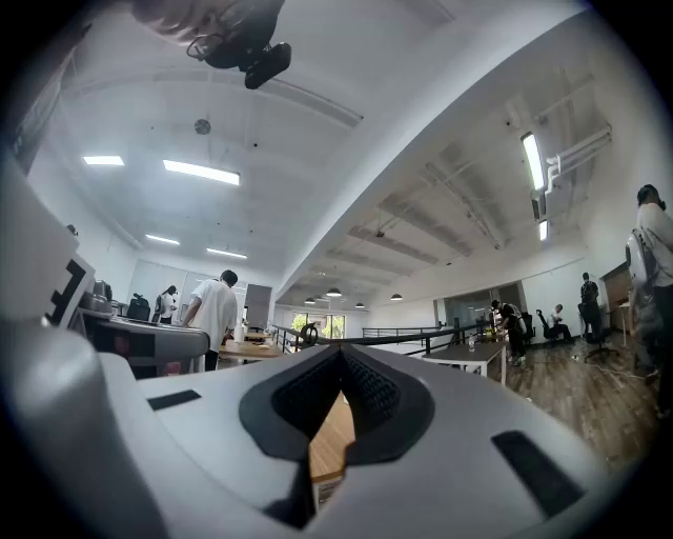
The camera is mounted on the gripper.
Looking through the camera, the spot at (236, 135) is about 184.1 centimeters away.
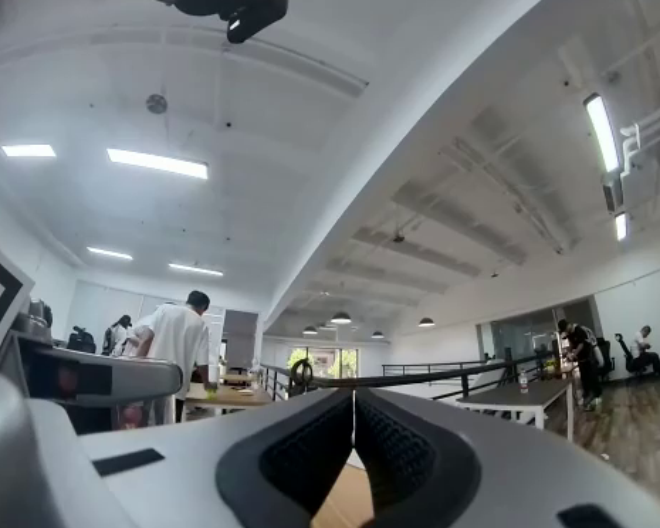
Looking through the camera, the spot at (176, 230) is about 463.2 centimeters away.
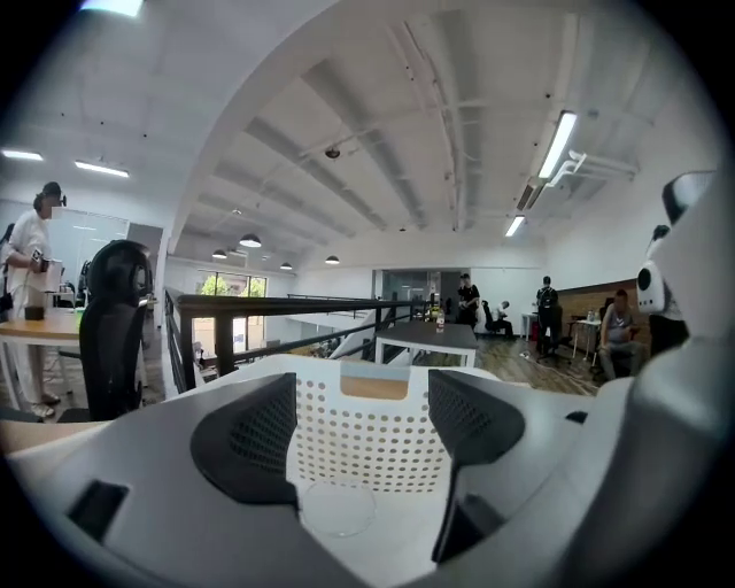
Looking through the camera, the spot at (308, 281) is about 753.4 centimeters away.
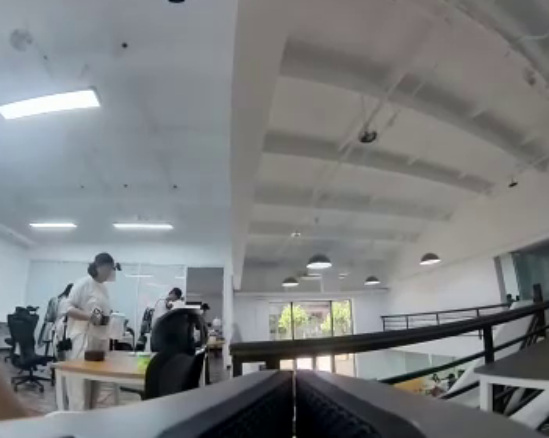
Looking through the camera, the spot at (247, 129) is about 138.8 centimeters away.
